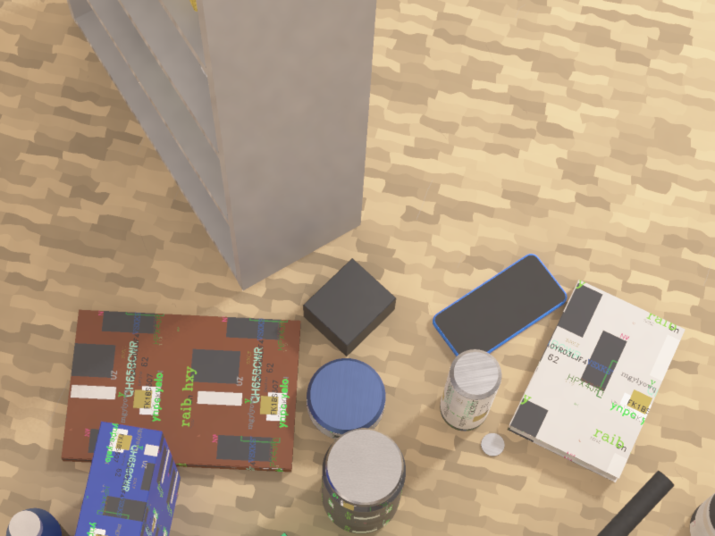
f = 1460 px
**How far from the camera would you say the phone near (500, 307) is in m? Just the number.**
1.63

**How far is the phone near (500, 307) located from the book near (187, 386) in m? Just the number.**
0.36

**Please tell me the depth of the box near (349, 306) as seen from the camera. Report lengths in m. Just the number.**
1.59

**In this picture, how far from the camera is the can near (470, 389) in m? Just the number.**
1.47

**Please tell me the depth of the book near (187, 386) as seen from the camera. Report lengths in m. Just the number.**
1.59

